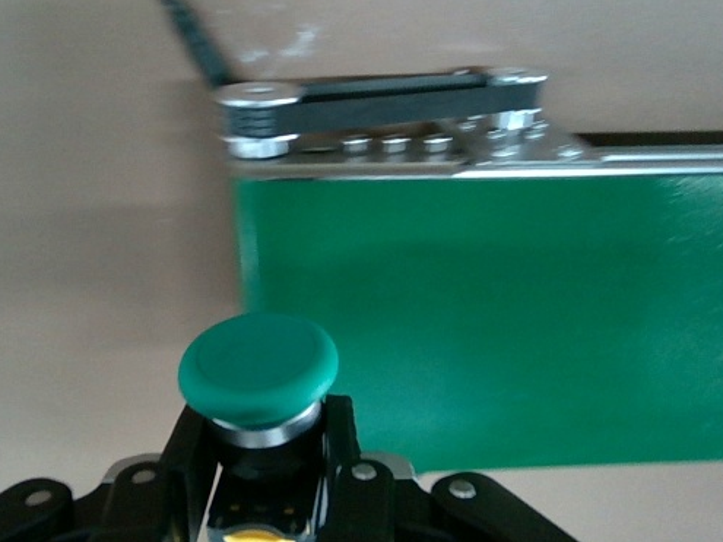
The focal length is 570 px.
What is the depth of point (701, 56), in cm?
25.5
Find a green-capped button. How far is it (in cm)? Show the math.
Location: (259, 370)
Opposite edges: (178, 373), (336, 373)
Size in the image = 336 - 178 = 158 px
Actual size: about 3.7 cm
Depth = focal length * actual size / size in the image = 570 * 3.7 / 158 = 13.3 cm
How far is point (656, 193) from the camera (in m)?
0.205
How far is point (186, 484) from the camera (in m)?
0.124
